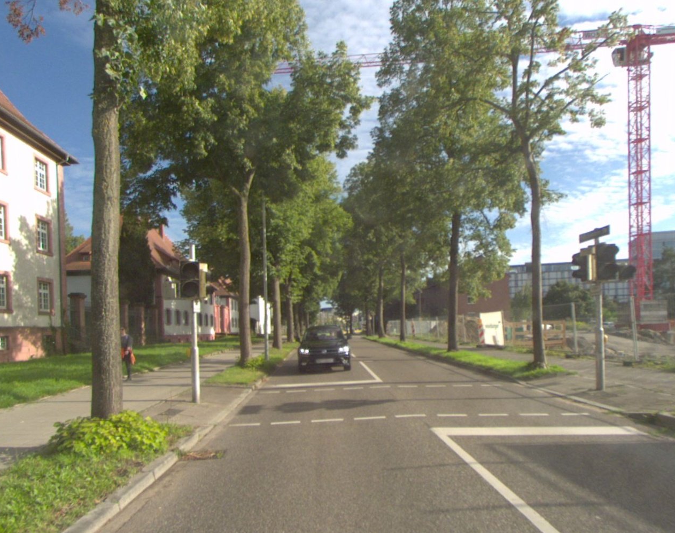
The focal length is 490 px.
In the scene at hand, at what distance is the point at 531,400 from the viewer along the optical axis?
10.2 meters

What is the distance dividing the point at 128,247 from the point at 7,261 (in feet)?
61.2

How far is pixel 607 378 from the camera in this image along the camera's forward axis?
39.4 feet

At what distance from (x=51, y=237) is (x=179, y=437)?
25090 millimetres

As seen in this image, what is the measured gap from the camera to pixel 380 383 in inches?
525

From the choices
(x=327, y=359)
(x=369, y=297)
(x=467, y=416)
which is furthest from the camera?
(x=369, y=297)

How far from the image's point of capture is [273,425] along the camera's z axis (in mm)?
8411

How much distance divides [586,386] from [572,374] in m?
1.77

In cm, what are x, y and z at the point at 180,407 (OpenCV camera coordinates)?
(-322, 291, 971)

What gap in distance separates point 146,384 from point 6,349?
13.7 meters

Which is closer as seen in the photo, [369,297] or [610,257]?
[610,257]

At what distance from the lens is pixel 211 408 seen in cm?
1004

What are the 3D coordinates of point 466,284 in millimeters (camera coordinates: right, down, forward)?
(6432, 978, 24341)

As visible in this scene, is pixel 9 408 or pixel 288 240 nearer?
pixel 9 408

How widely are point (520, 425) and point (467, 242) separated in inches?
602

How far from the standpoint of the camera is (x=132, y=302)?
41.6m

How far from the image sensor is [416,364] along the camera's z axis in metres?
19.4

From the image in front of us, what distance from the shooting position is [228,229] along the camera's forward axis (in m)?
21.2

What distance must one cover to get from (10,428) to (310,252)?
3777cm

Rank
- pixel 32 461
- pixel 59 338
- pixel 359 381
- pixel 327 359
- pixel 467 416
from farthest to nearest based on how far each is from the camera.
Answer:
pixel 59 338
pixel 327 359
pixel 359 381
pixel 467 416
pixel 32 461

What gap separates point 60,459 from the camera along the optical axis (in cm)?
512

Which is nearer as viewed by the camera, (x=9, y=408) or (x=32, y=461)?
(x=32, y=461)

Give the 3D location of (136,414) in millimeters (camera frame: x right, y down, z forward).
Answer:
(-3803, 2819, 8910)
